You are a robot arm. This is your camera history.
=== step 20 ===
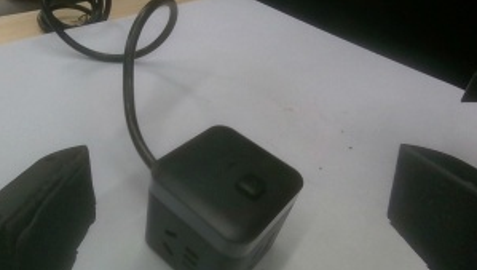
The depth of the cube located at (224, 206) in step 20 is 15.0 cm.
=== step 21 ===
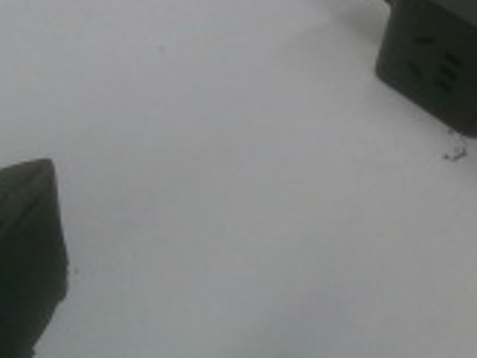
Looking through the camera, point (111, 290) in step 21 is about 18.4 cm away.
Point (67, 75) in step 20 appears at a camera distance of 29.2 cm.
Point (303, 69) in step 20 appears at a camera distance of 40.3 cm.
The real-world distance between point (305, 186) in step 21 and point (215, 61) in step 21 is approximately 7.7 cm.
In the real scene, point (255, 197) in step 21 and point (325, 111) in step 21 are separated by 5.8 cm, point to point.
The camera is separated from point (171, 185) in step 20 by 15.3 cm.
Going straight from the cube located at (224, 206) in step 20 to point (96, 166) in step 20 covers 11.5 cm.
